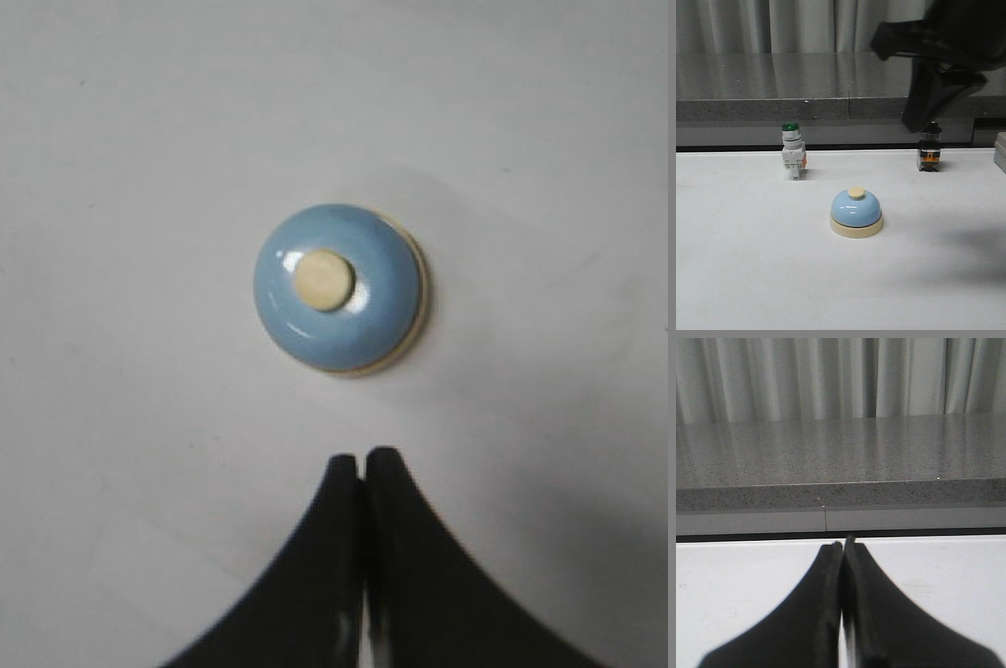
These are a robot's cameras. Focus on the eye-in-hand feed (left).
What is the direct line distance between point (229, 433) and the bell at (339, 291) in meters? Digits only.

0.080

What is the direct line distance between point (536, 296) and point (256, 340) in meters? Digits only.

0.110

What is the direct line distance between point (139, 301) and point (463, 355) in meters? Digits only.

0.133

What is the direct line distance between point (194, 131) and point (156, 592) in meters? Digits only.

0.186

